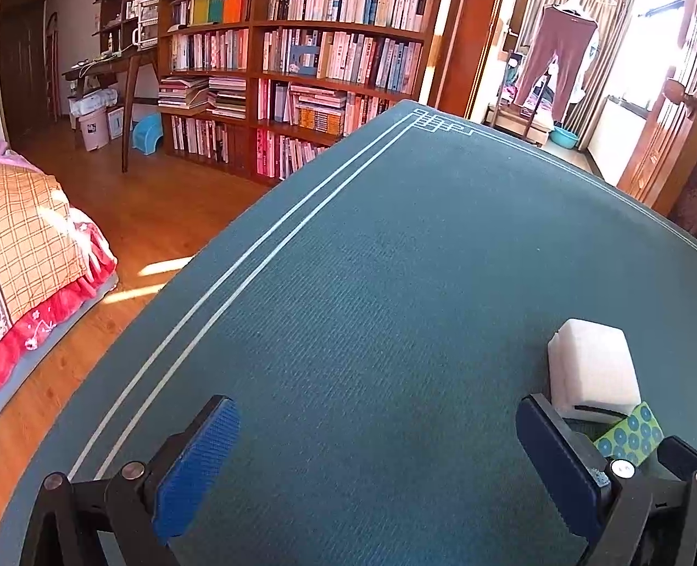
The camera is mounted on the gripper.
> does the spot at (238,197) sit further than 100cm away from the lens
yep
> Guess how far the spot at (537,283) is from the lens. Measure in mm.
Depth: 211mm.
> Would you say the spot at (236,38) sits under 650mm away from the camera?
nope
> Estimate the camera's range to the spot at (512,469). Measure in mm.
Looks like 126mm.
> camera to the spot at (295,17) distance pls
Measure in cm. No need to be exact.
It's roughly 109cm from the lens.
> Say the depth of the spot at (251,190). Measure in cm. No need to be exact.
About 162cm from the camera.
